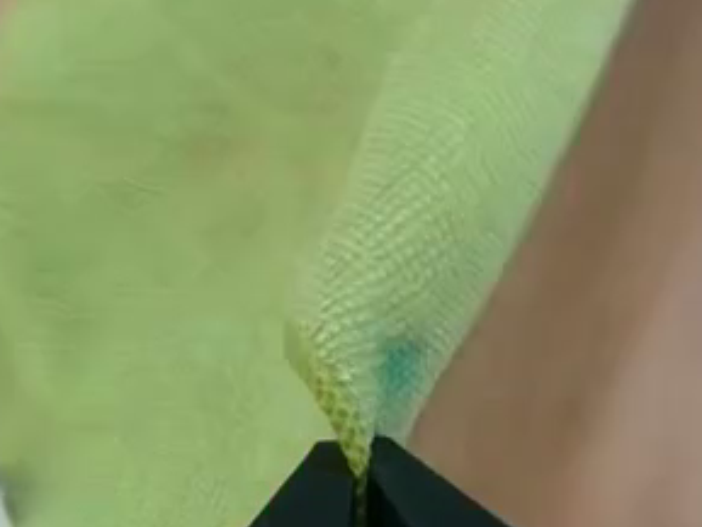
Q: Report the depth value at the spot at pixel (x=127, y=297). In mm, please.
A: 236
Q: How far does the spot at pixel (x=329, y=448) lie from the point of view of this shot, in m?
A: 0.101
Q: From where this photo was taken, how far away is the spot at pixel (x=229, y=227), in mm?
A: 241
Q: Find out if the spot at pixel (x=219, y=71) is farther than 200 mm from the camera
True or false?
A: True.
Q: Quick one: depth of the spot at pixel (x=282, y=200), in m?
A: 0.243
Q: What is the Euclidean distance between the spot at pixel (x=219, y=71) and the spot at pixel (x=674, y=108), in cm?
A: 13.9
